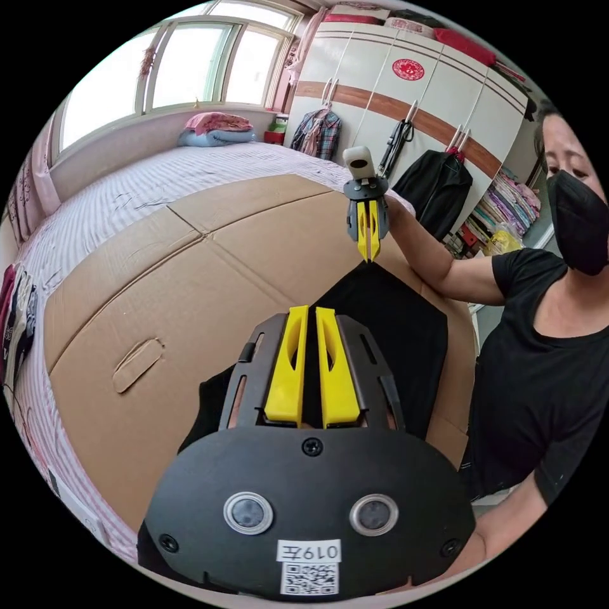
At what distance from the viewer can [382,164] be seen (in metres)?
1.803

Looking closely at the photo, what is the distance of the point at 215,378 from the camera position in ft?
0.812

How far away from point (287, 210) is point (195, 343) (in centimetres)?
55.4

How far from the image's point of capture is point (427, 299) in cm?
50.8

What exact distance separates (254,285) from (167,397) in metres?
0.279

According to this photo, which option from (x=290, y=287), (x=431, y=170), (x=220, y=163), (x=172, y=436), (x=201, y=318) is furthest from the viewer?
(x=431, y=170)

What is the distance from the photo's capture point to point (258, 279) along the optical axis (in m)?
0.390

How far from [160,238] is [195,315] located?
1.068ft

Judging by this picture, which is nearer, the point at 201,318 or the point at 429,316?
the point at 201,318

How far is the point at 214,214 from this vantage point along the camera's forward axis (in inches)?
20.01

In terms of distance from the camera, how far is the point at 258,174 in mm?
872

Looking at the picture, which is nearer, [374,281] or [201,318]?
[201,318]

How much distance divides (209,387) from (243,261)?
29.6 centimetres

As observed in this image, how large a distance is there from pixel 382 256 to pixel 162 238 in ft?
2.321

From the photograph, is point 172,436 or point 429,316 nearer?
point 172,436

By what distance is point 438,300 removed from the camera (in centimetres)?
52.7

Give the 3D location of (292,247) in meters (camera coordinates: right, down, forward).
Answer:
(-0.040, -0.175, 0.483)

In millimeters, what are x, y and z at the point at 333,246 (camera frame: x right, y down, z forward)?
(81, -195, 528)

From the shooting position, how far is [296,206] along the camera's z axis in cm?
63.9

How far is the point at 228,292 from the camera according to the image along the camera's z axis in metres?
0.355

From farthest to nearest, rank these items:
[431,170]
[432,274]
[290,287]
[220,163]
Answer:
[431,170]
[220,163]
[432,274]
[290,287]

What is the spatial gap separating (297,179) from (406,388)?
1068 millimetres

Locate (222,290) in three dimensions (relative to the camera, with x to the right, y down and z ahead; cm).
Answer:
(-18.0, -4.1, 35.5)
